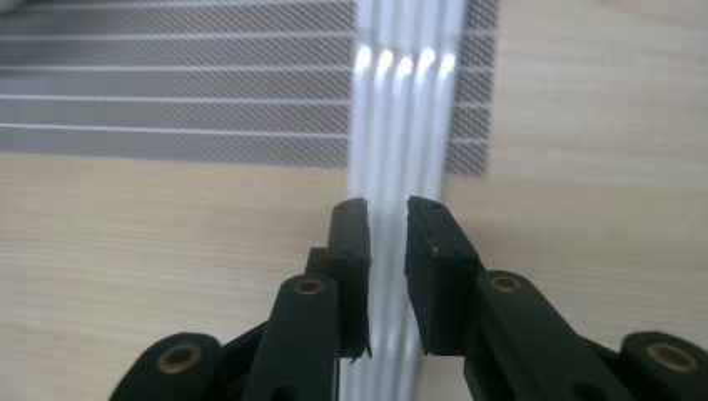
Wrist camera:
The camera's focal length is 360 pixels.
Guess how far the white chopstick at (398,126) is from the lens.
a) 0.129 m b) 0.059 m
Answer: a) 0.129 m
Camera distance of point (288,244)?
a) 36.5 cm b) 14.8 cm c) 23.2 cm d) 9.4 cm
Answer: b) 14.8 cm
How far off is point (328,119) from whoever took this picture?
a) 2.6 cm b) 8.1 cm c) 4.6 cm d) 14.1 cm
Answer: d) 14.1 cm
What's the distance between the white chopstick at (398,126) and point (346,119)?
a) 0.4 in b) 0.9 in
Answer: b) 0.9 in
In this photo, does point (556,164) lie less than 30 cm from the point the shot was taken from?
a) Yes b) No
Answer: a) Yes
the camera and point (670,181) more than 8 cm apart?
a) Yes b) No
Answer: a) Yes
